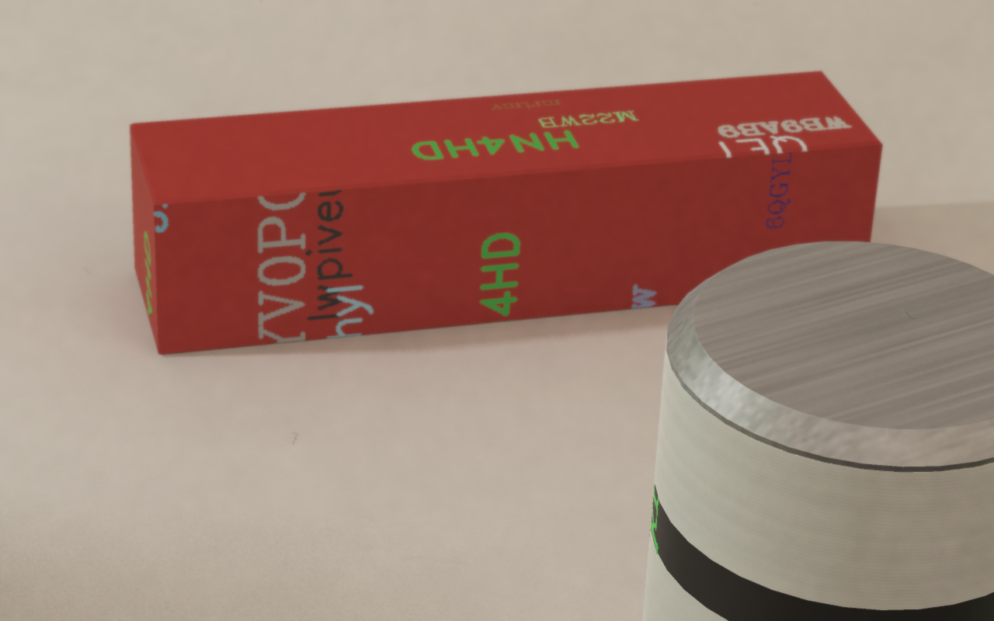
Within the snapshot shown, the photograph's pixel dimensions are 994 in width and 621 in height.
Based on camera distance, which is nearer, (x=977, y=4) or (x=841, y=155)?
(x=841, y=155)

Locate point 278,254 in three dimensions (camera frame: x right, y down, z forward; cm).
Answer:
(-5.2, -1.3, 62.6)

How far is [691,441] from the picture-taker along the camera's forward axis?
0.41 meters

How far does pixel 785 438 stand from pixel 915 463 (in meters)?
0.02

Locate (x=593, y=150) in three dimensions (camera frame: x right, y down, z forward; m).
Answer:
(0.024, -0.039, 0.643)

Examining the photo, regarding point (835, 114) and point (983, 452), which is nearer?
point (983, 452)

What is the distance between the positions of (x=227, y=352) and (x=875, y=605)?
26.6 centimetres

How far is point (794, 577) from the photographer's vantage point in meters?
0.40

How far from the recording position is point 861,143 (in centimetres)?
65.2

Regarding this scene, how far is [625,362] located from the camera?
2.093 ft

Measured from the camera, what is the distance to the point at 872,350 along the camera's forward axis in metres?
0.41

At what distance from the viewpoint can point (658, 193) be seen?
2.113 ft

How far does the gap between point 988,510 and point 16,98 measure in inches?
16.60

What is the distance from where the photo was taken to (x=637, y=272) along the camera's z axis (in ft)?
2.15

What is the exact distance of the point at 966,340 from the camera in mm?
414

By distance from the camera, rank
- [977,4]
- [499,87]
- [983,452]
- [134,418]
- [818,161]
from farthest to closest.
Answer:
[977,4]
[499,87]
[818,161]
[134,418]
[983,452]
